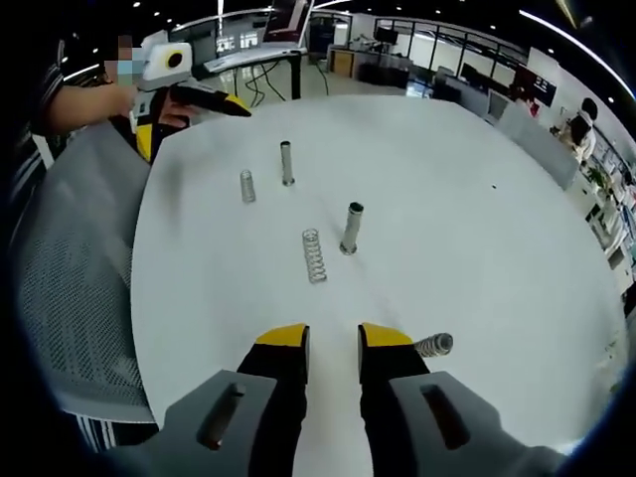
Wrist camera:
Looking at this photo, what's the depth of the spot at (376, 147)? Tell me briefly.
Depth: 0.336 m.
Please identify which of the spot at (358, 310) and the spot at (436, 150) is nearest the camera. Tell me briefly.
It looks like the spot at (358, 310) is nearer.
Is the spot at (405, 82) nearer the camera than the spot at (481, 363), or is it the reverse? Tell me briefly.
The nearer one is the spot at (481, 363).
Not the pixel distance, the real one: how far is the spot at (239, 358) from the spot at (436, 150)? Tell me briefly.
0.451 m or so.
